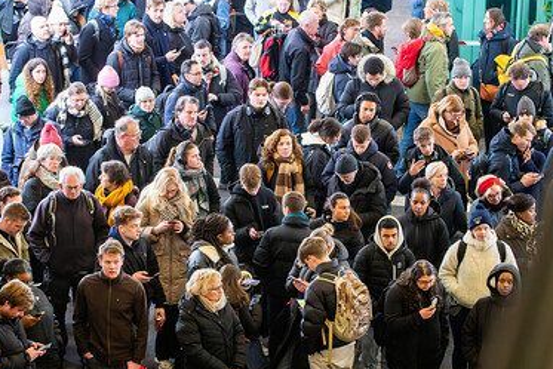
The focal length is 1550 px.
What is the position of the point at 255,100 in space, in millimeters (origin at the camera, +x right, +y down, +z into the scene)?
(-201, -818, 15002)

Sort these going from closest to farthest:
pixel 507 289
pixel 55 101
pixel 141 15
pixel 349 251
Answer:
pixel 507 289 → pixel 349 251 → pixel 55 101 → pixel 141 15

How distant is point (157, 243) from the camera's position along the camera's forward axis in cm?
1224

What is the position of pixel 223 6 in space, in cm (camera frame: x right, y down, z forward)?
(-69, -229, 1994)

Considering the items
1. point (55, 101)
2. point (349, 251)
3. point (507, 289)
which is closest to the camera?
point (507, 289)

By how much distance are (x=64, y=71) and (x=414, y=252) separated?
5.75 meters

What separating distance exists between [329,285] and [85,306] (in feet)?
5.61

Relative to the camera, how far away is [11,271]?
34.4 ft

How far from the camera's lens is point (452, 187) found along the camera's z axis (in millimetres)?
13313

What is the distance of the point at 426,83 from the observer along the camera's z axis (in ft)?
54.8

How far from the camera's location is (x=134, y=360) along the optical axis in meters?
10.8

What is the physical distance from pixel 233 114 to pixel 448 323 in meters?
3.82

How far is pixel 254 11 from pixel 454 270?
8.08m

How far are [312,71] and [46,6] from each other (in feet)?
11.1

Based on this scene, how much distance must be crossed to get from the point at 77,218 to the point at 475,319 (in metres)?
3.34

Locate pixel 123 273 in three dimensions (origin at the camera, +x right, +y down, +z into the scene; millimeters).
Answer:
(-1096, 638, 11144)

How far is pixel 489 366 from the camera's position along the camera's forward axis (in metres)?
2.07

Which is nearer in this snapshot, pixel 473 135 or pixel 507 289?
pixel 507 289

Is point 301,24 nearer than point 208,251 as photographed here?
No

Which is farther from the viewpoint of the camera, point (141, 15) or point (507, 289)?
point (141, 15)

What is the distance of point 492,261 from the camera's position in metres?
11.7

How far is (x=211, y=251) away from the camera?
11432 mm

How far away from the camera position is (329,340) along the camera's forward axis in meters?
11.0
